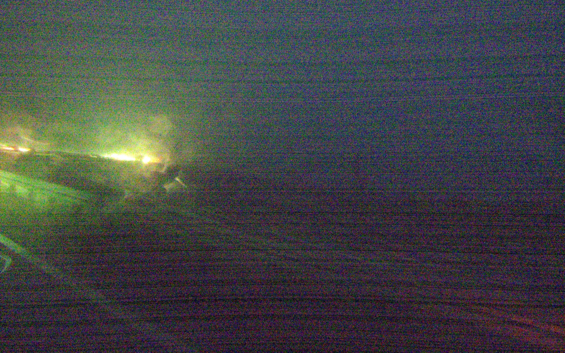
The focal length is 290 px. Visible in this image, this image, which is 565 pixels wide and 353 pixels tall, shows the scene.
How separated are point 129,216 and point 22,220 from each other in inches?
111

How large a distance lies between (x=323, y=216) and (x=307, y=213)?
1273 millimetres

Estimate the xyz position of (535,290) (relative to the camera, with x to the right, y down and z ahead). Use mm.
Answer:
(7472, 3029, 8631)

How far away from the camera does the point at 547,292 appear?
8.80m

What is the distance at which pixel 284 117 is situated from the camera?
130 centimetres

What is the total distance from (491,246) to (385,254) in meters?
16.1

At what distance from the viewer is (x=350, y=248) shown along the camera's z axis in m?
10.5

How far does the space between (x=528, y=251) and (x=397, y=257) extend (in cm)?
1713

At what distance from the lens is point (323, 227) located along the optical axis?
1514 centimetres

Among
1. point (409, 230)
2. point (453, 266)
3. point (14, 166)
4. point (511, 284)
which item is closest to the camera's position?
point (511, 284)

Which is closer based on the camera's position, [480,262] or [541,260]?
[480,262]

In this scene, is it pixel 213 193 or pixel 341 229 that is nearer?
pixel 341 229

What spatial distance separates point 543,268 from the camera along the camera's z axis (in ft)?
50.4

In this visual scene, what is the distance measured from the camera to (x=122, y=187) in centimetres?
1802

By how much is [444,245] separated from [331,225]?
6.73 meters

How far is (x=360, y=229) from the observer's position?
17644 mm

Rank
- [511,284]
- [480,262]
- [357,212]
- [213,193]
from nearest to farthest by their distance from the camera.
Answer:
1. [511,284]
2. [480,262]
3. [213,193]
4. [357,212]

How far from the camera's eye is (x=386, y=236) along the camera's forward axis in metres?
16.7

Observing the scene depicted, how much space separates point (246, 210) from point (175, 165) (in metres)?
12.5

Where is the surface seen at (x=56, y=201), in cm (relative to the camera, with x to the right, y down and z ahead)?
(-636, 45, 811)

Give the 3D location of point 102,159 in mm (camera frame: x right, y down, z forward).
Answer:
(-33612, -4440, 53752)

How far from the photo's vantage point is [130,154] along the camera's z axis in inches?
396
